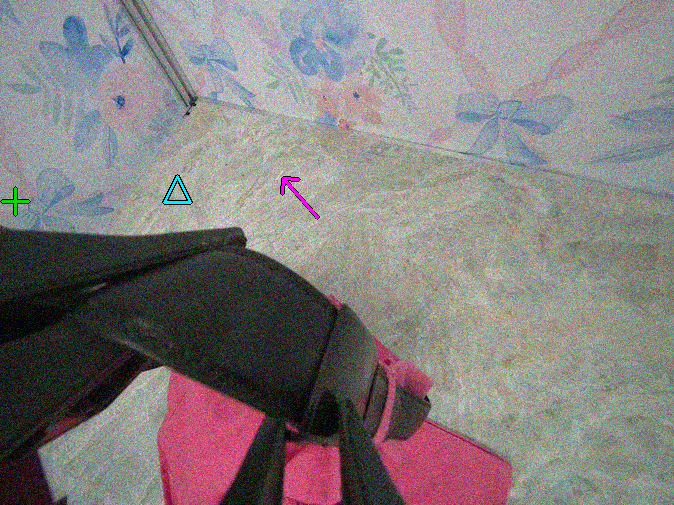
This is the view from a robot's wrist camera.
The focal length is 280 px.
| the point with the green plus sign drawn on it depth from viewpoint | 0.453 metres. |
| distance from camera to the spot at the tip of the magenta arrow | 0.538 metres. |
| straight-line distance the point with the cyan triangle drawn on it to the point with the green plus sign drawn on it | 0.259 metres. |
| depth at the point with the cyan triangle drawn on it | 0.557 metres. |
